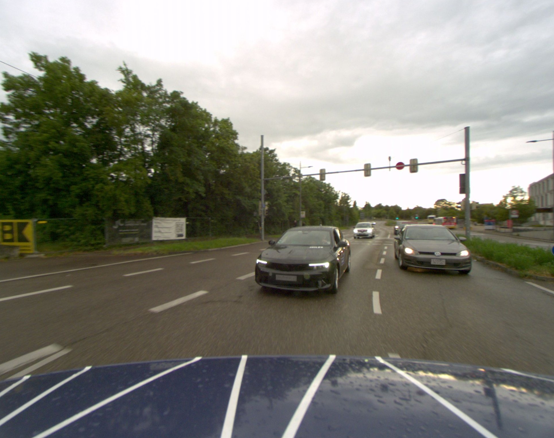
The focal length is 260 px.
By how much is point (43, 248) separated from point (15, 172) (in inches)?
203

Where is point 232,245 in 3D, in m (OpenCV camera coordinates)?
(-3.32, 1.90, 18.38)

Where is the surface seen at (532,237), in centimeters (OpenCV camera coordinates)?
(2730, 205, 3207)

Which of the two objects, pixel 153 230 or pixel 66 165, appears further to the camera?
pixel 153 230

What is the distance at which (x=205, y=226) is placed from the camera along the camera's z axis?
77.8 feet

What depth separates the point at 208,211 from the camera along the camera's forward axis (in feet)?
79.8

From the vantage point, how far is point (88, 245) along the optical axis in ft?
45.6

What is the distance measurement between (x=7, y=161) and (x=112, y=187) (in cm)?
648

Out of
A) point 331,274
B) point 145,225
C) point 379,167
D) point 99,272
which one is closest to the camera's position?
point 331,274

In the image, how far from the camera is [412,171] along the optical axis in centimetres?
2051

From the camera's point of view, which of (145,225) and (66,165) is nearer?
(66,165)

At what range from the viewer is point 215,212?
25.4 metres

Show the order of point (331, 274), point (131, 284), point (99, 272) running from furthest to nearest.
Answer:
point (99, 272) > point (131, 284) > point (331, 274)

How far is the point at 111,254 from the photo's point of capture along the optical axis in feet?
41.4

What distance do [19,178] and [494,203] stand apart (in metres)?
60.2

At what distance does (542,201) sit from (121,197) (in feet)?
372

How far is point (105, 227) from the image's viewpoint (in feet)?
48.0

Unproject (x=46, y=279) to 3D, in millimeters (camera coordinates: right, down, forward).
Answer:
(-7529, 1972, 7548)

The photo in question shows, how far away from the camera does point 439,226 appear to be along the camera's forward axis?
75580 mm

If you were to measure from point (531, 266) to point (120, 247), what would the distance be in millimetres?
18586

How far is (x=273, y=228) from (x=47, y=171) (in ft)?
93.1

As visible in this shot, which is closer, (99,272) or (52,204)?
(99,272)

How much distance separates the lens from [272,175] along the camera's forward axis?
35.5 meters
